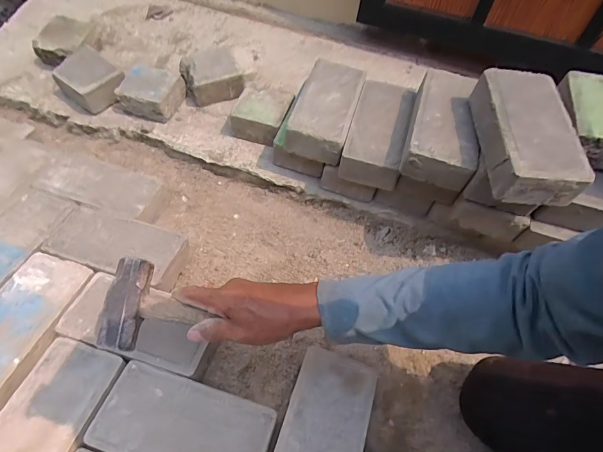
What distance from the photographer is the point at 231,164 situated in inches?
30.85

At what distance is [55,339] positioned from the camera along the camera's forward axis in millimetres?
530

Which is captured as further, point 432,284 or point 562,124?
point 562,124

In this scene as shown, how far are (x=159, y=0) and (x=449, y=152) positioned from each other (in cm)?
89.7

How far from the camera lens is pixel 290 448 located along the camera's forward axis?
0.47 meters

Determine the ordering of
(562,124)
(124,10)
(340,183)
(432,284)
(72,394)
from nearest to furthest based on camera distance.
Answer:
(432,284) < (72,394) < (562,124) < (340,183) < (124,10)

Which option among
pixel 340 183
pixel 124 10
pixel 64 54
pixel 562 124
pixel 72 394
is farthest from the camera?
pixel 124 10

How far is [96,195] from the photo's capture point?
0.70 meters

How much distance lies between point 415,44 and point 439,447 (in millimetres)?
905

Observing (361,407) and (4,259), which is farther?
(4,259)

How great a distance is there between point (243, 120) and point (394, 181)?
319mm

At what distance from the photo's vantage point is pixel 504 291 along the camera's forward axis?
0.36m

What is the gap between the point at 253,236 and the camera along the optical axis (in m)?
0.73

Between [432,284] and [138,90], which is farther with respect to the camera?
[138,90]

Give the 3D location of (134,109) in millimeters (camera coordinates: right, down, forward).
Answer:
(-348, -243, 819)

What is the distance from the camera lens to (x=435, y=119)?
0.62 meters

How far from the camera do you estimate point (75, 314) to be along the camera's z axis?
0.56 metres

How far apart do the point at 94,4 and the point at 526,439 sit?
1.29 meters

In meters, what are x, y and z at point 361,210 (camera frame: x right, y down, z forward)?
(0.116, -0.031, 0.764)

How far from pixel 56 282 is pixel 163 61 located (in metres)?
0.61

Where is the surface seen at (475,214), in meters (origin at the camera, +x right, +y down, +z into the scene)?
(0.284, -0.019, 0.640)

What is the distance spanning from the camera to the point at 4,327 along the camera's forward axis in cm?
54.0

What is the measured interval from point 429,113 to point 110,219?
560mm
